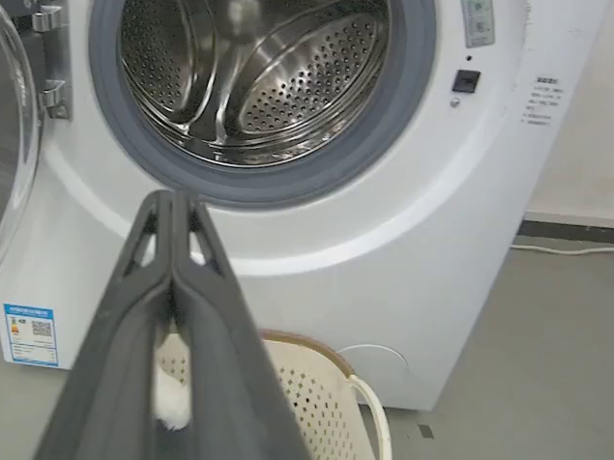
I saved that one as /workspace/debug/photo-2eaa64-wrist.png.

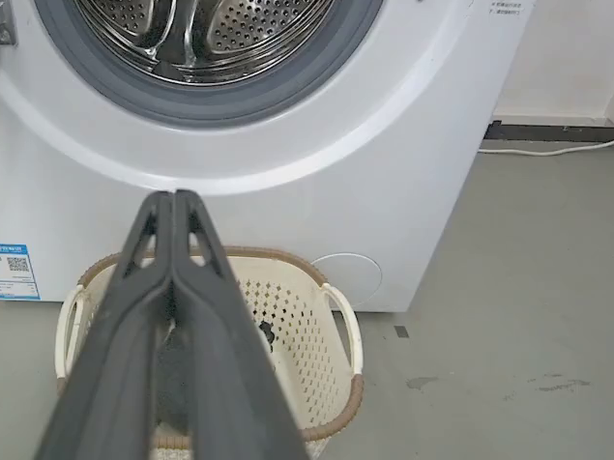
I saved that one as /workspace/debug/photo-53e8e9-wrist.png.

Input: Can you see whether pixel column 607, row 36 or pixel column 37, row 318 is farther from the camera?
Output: Pixel column 607, row 36 is the more distant one.
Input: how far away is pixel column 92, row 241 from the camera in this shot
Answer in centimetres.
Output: 56.4 cm from the camera.
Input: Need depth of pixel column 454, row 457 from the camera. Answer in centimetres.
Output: About 62.9 cm from the camera.
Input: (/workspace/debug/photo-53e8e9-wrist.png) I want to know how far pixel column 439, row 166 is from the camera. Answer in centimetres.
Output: About 56.9 cm from the camera.
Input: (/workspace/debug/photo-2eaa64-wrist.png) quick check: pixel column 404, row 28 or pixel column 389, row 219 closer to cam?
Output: It's pixel column 404, row 28.
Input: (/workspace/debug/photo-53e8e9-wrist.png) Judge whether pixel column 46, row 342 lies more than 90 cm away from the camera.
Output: No.
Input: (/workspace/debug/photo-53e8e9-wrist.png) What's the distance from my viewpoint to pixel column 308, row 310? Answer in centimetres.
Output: It's roughly 60.4 cm from the lens.
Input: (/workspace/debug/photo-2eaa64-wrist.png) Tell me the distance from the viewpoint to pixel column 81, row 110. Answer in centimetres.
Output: Looks like 45.7 cm.
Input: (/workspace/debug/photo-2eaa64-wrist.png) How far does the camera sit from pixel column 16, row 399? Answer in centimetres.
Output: Pixel column 16, row 399 sits about 60.7 cm away.
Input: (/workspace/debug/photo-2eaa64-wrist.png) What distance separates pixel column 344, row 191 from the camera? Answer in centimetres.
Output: Approximately 54.9 cm.
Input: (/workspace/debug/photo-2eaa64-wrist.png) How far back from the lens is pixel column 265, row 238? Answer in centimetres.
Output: I'd estimate 56.6 cm.
